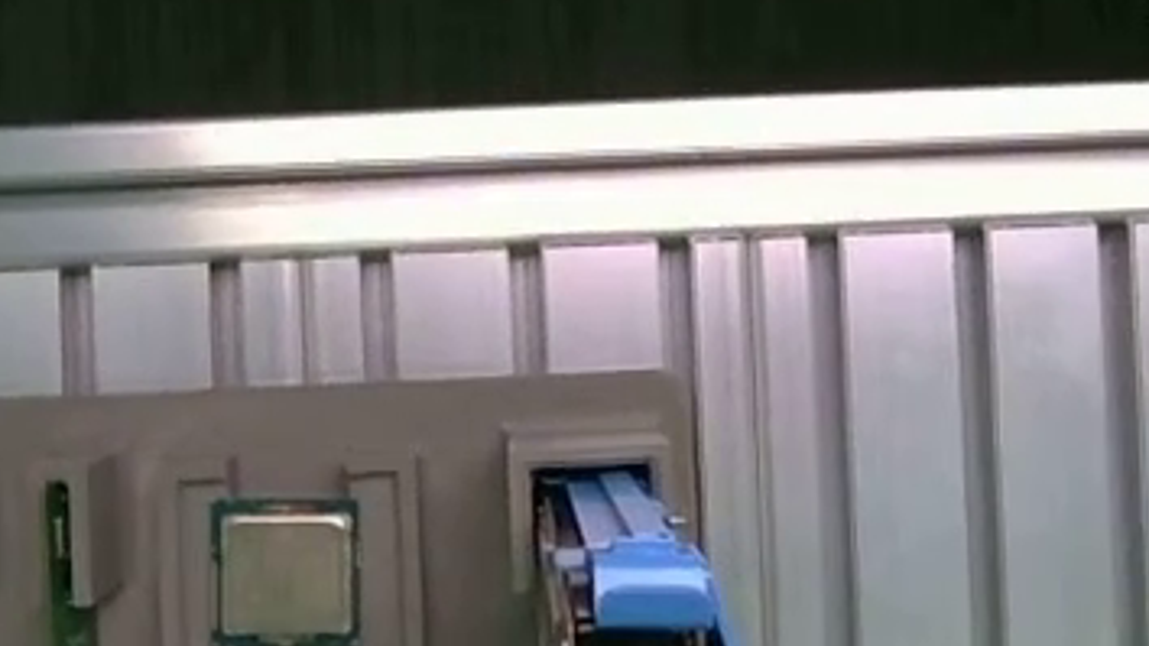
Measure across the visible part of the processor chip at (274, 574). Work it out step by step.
Actual size ≈ 3.5 cm
Opposite edges: (215, 574), (358, 574)
Size in the image = 358 - 215 = 143 px
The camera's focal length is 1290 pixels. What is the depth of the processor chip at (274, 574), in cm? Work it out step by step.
Depth = focal length × actual size / size in the image = 1290 × 3.5 / 143 = 31.6 cm
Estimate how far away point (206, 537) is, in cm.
31.9
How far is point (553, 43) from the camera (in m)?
1.139
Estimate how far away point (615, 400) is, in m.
0.333
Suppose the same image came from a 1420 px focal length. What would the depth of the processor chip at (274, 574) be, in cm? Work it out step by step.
Depth = focal length × actual size / size in the image = 1420 × 3.5 / 143 = 34.8 cm
